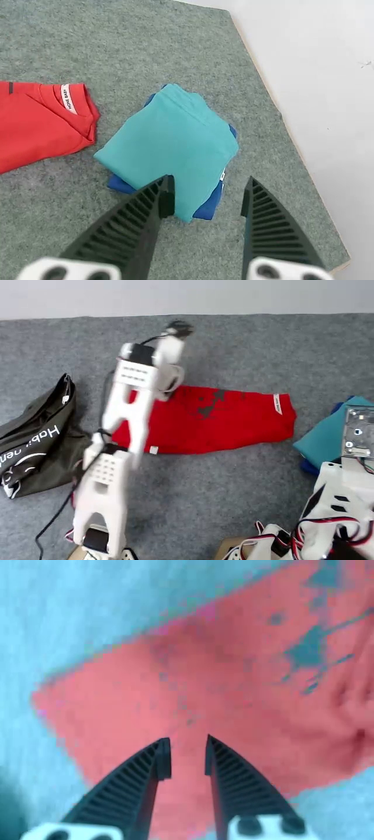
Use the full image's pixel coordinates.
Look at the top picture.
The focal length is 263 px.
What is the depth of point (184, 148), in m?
0.345
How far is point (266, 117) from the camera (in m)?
0.534
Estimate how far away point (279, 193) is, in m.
0.462
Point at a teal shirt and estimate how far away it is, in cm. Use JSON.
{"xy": [169, 146], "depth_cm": 33.9}
